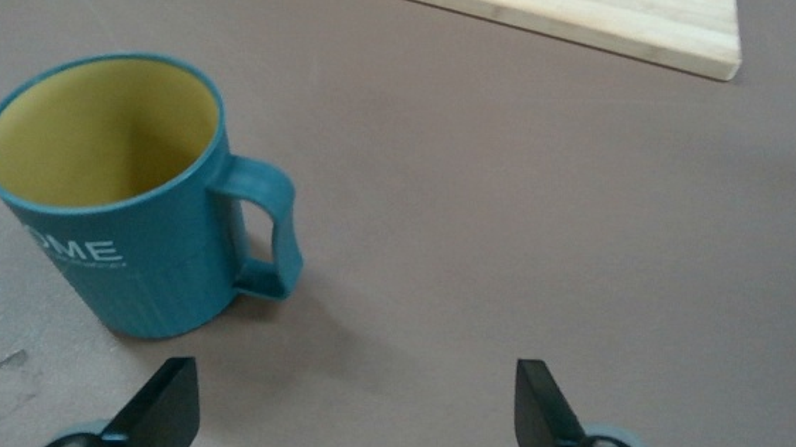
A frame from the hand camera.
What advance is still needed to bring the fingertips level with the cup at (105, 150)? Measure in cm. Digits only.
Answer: 8.2
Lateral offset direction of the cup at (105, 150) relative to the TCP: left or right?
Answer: left
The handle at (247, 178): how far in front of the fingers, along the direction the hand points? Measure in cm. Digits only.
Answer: 4.0
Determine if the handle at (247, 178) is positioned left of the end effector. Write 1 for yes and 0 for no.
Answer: 1
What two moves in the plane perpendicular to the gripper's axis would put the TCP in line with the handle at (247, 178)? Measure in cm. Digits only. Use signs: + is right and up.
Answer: [-4.2, 6.1]
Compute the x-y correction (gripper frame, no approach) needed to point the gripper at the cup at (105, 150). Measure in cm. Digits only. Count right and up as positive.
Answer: [-11.5, 7.0]
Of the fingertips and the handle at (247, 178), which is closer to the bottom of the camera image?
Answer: the fingertips
